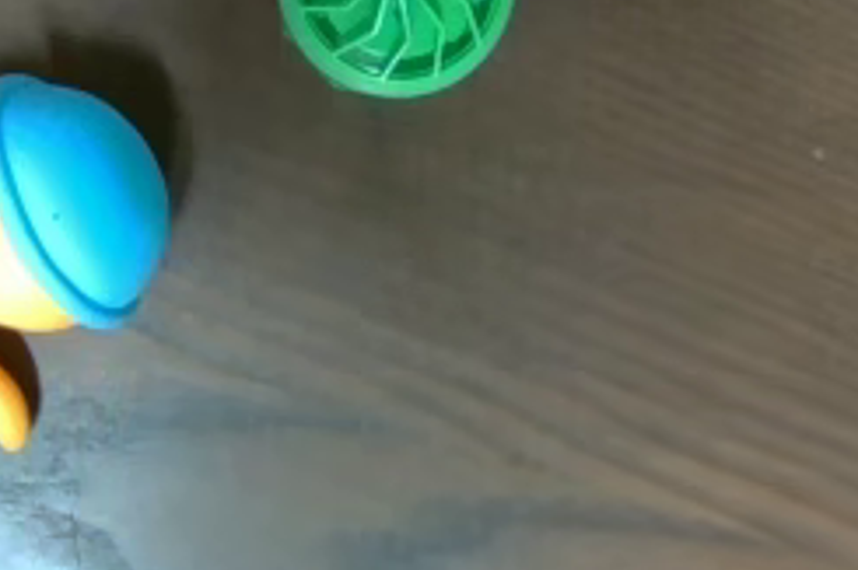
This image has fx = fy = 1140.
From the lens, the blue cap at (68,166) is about 21.6 cm away.
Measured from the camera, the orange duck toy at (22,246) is 21.3 cm away.
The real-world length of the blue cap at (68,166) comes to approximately 5.0 cm.
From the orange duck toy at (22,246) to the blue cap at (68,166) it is 1.8 cm.
